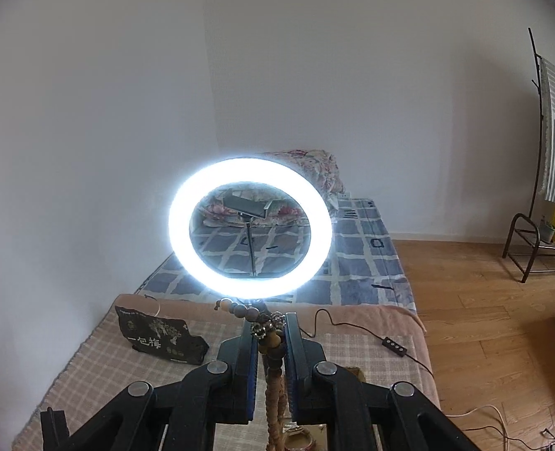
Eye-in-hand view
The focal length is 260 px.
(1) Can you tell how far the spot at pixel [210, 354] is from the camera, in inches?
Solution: 22.3 inches
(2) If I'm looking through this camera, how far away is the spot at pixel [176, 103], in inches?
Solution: 44.9 inches
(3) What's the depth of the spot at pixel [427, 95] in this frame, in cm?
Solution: 126.6 centimeters
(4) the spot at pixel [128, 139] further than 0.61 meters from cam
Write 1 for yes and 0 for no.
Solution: 1
